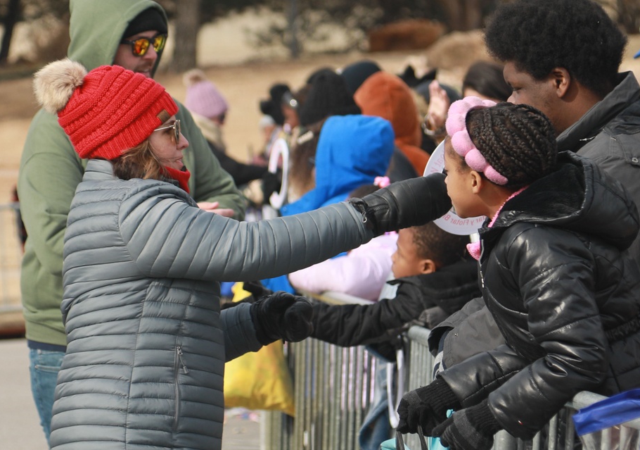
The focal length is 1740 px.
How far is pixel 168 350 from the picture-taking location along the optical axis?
15.1 ft

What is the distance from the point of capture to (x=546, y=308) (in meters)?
3.94

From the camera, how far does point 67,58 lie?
19.5 feet

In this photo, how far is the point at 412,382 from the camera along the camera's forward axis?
6167mm

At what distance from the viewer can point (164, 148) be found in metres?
4.94

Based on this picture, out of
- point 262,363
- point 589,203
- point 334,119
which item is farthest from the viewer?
point 334,119

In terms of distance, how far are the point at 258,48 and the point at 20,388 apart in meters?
38.6

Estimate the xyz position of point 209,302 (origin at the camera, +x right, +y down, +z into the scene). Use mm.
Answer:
(-304, 213, 4775)

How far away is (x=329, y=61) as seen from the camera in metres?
43.4

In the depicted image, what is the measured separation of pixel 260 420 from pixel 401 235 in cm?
418

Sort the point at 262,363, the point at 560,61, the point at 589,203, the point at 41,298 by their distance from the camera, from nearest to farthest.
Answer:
the point at 589,203
the point at 560,61
the point at 41,298
the point at 262,363

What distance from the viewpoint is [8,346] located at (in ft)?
56.8

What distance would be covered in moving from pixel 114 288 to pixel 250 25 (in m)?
55.5

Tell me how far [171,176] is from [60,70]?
44 centimetres

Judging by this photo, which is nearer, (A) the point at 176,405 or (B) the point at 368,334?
(A) the point at 176,405

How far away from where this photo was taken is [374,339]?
20.7 feet

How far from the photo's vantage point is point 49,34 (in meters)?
48.4

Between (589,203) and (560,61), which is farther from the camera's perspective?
(560,61)

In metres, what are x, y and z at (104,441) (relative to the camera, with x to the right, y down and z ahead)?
(-0.57, 0.57, 4.56)

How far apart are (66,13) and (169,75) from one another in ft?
19.8

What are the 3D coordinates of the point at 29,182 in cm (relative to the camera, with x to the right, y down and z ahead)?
(-102, -15, 610)

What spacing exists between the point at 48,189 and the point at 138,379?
1636mm
